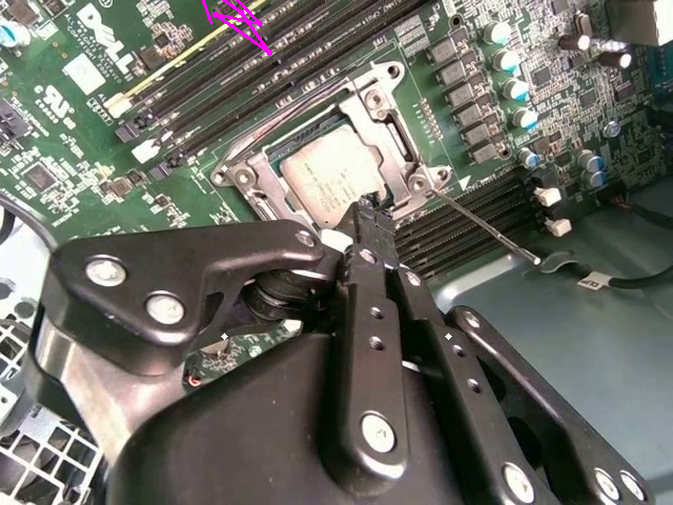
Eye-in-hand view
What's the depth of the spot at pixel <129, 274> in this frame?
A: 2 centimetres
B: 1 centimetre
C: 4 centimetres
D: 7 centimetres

D

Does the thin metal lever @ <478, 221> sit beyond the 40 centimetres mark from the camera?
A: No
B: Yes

A

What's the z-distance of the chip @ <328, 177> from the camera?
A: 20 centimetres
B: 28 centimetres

A

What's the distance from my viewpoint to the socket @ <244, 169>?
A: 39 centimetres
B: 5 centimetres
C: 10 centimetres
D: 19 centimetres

D

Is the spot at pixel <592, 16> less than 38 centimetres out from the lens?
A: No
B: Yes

B

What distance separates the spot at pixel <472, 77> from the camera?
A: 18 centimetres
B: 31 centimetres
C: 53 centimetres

A

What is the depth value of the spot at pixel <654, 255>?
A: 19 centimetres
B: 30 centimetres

A

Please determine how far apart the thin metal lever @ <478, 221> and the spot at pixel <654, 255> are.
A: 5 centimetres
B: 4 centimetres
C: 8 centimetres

C

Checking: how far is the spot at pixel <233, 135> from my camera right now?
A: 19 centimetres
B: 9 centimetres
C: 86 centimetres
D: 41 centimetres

A

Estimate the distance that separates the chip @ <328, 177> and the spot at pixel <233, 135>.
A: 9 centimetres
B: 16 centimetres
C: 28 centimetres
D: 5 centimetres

D

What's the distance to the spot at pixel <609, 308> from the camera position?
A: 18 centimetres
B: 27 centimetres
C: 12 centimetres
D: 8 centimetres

A

